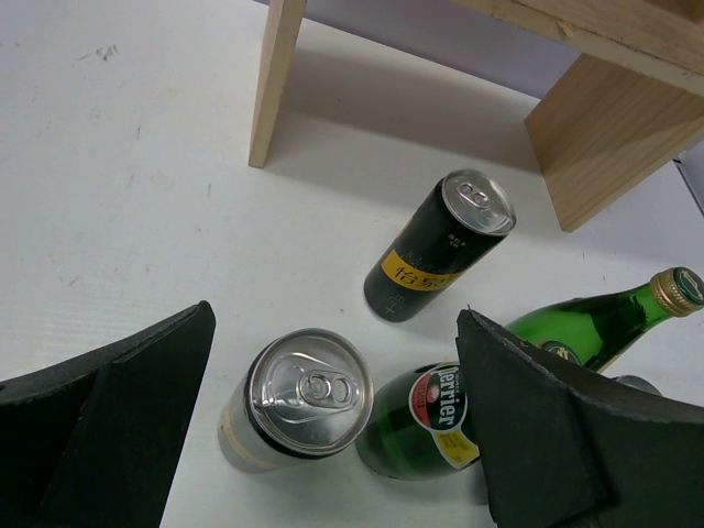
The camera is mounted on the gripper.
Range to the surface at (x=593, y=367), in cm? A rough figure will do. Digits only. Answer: 29
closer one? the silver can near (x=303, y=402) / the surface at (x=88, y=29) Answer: silver can near (x=303, y=402)
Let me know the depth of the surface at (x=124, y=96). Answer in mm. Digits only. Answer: 405
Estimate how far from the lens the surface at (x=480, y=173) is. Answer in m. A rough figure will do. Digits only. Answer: 0.29
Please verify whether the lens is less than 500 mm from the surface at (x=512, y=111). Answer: No.
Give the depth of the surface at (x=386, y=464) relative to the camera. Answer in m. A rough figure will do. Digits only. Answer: 0.28
